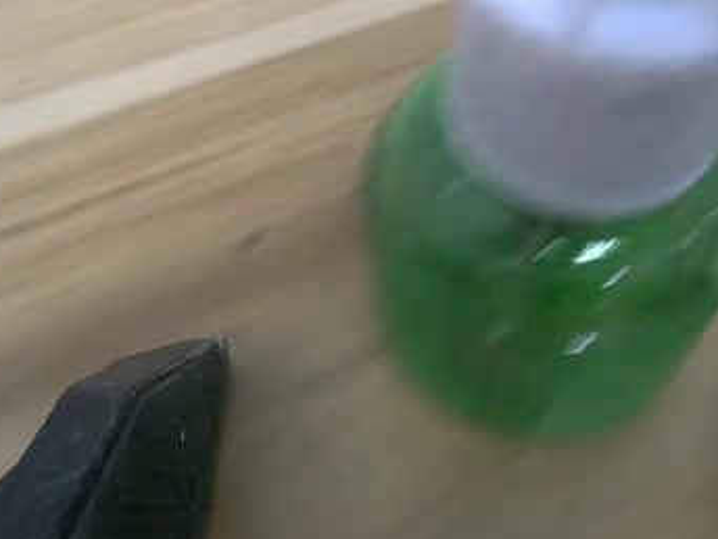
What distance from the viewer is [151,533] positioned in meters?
0.075

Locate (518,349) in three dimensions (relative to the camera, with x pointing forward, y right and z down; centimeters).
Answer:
(8.7, 1.7, 0.9)

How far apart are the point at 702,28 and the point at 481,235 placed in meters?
0.029

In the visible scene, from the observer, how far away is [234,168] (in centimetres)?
12.5

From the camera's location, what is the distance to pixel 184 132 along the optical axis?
12.9 centimetres

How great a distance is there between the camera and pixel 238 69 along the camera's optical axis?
13.6 centimetres

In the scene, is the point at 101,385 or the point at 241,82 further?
the point at 241,82

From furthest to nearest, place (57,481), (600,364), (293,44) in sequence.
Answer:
(293,44) → (600,364) → (57,481)

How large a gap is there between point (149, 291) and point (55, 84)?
0.044 meters

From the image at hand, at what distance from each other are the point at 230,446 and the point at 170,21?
78 millimetres

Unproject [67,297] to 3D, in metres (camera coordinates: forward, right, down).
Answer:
(0.113, -0.039, 0.004)

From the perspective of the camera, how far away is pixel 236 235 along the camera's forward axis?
0.387ft

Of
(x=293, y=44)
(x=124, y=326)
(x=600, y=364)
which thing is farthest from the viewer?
(x=293, y=44)

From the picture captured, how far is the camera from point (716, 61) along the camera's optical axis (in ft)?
0.195

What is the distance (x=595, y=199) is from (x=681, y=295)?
0.83 inches

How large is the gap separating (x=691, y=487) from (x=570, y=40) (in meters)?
0.060

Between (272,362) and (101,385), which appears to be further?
(272,362)

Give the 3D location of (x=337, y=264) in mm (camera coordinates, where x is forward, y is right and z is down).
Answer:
(114, -3, -1)

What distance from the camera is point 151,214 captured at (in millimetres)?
120

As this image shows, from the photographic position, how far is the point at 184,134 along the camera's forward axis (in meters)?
0.129

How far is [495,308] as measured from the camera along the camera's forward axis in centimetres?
8.4

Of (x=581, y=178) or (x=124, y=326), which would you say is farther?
(x=124, y=326)
